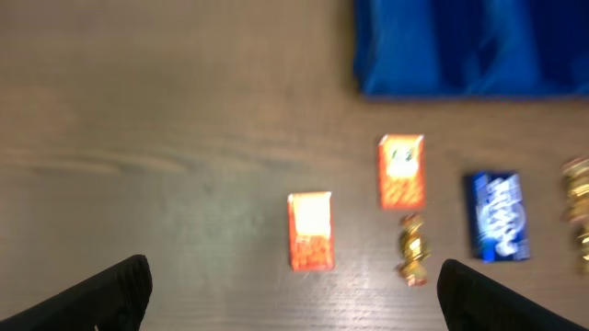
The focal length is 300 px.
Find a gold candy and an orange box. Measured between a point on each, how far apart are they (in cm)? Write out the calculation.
Gold candy: pixel (414, 245), depth: about 27.0 cm
Orange box: pixel (399, 146), depth: about 27.7 cm
Difference in the image plane: about 9.0 cm
Depth difference = 27.7 - 27.0 = 0.7 cm
Total distance = sqrt(difference in the image plane^2 + depth difference^2) = sqrt(9.0^2 + 0.7^2) = 9.0 cm
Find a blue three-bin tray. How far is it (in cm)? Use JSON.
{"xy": [443, 47], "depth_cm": 28.5}
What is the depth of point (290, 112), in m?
0.30
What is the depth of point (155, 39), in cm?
30.9
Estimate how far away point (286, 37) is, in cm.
31.3
